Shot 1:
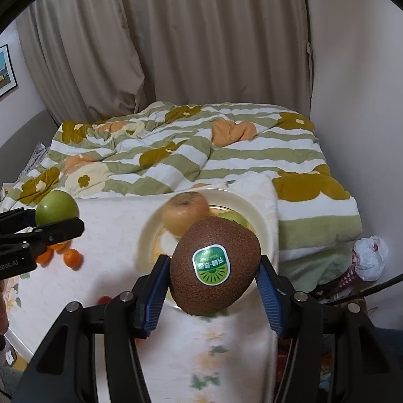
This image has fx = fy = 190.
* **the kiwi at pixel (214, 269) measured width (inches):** 1.8
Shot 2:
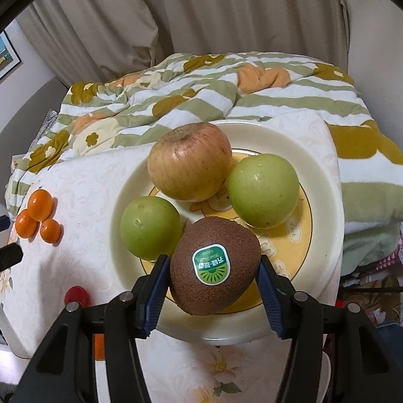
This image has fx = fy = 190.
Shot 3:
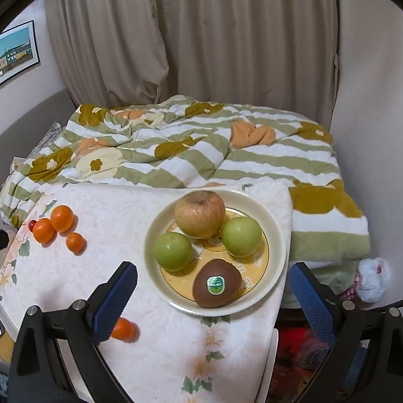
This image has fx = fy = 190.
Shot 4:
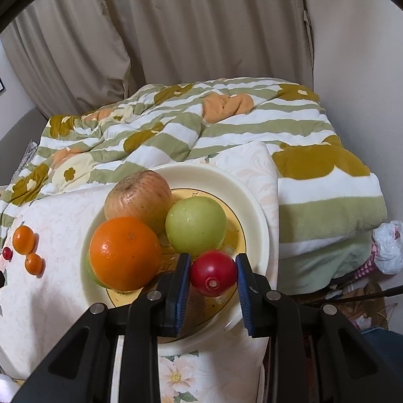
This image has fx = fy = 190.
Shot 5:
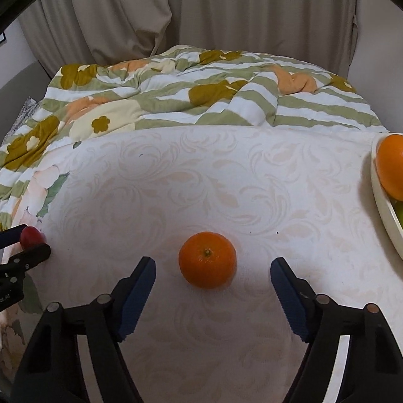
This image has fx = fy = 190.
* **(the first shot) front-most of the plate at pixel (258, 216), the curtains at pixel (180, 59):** plate
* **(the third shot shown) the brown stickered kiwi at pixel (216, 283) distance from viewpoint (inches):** 7.8
